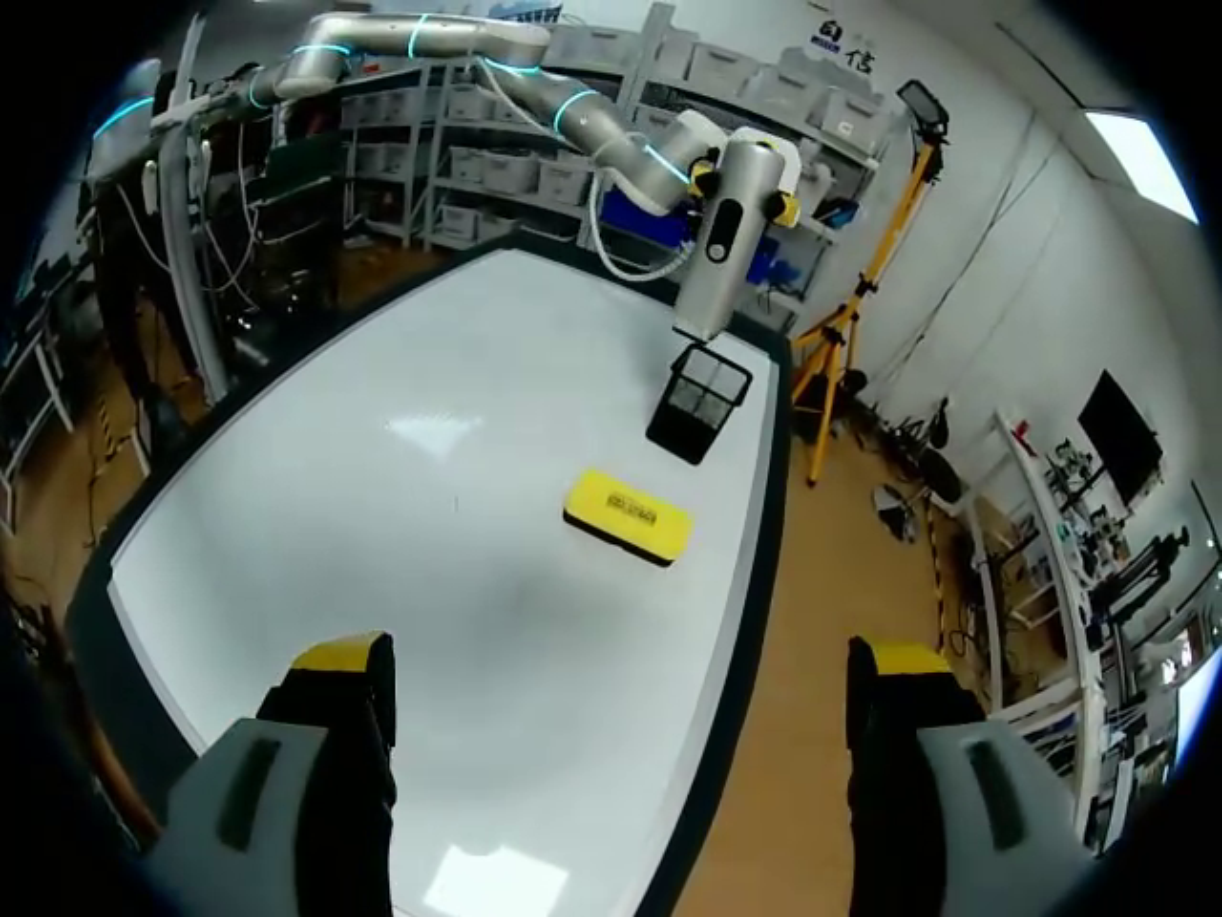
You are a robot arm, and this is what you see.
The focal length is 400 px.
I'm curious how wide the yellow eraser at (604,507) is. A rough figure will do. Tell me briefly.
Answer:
About 5 cm across.
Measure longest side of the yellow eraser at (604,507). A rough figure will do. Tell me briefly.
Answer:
Estimated 11 cm.
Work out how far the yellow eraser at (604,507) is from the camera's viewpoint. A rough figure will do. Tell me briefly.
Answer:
35 cm or so.
